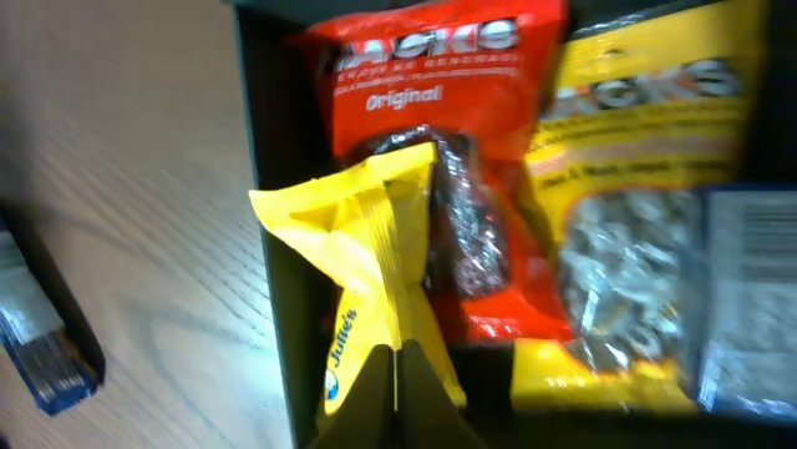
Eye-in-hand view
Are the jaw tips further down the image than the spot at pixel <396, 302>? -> Yes.
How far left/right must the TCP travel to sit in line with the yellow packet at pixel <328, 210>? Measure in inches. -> Around 0.9 in left.
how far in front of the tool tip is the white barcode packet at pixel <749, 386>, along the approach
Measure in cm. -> Approx. 2.8 cm.
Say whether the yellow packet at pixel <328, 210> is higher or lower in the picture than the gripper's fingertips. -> The yellow packet at pixel <328, 210> is higher in the picture.
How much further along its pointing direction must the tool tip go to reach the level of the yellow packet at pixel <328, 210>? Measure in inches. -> 2.3 in.
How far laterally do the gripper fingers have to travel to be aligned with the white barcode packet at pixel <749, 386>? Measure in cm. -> Best guess: 11.8 cm right.
